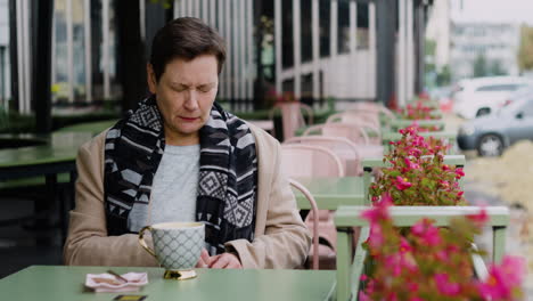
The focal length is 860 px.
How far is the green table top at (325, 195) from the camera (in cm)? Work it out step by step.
Edge pixels: (294, 194), (365, 191)
Real span ≈ 27.3 cm
Span in pixels = √((365 − 294)² + (194 − 191)²) = 71 px
Distance = focal length × real span ÷ span in pixels = 860 × 27.3 ÷ 71 = 330.7 cm
